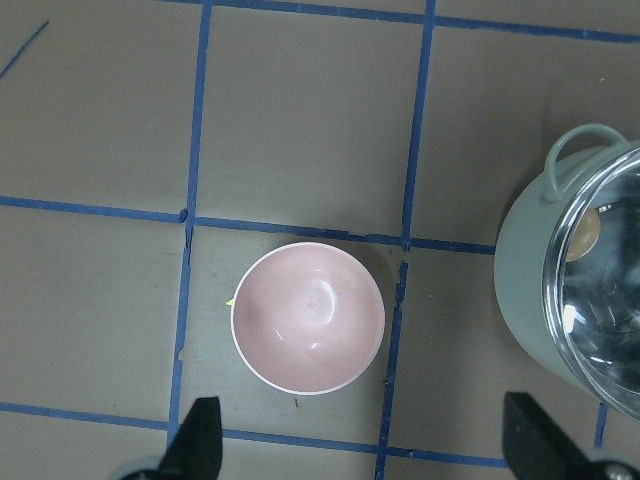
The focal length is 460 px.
[INFO] the surface at (282,69) depth: 0.499 meters
[INFO] the surface at (186,250) range from camera: 0.514 meters
[INFO] range to the surface at (226,33): 0.498 meters
[INFO] the surface at (189,179) distance from viewpoint: 0.509 meters
